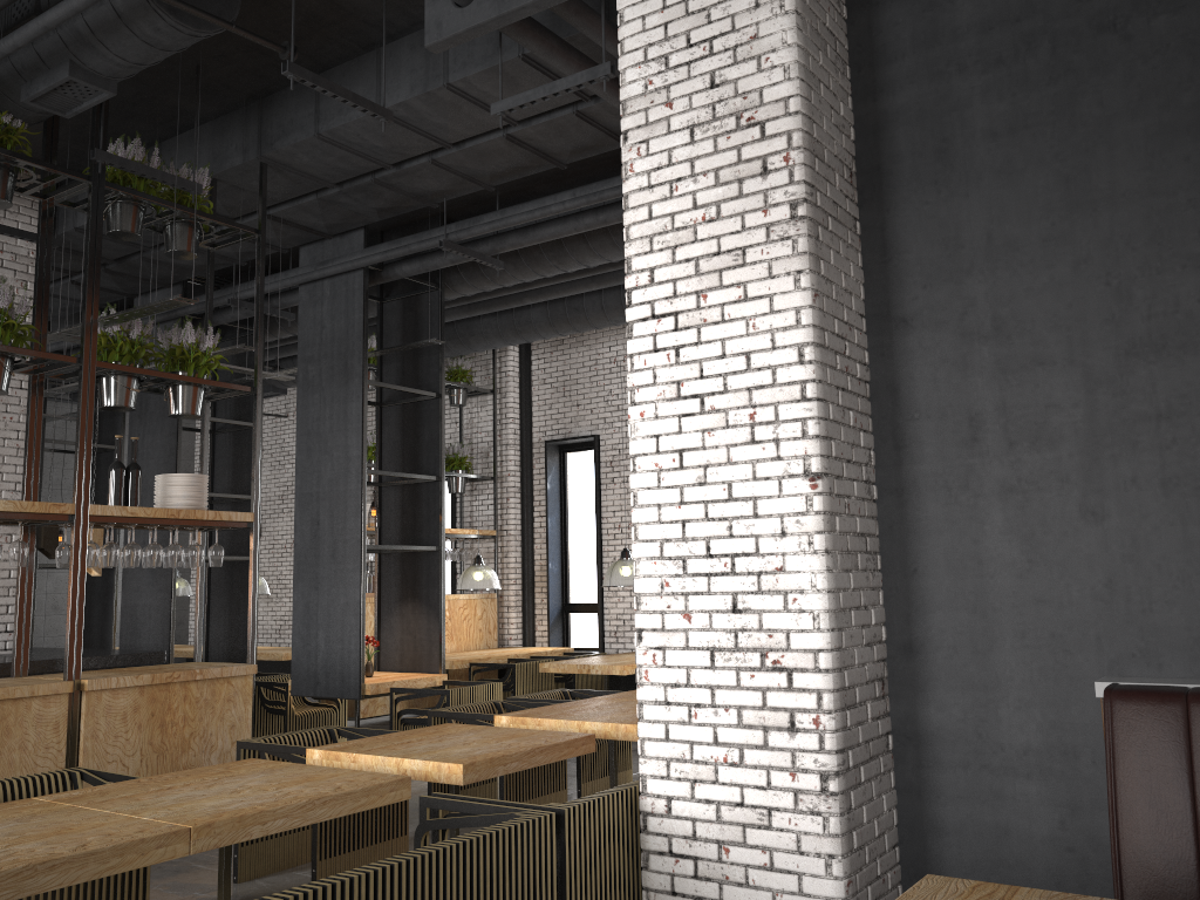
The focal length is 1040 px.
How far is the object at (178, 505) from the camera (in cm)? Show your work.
Edge pixels: (154, 504), (208, 506)
Actual span ≈ 35.8 cm
Span in the image = √((208 − 154)² + (506 − 504)²) = 54 px
Distance from the camera = focal length × actual span / span in the image = 1040 × 35.8 / 54 = 689.5 cm
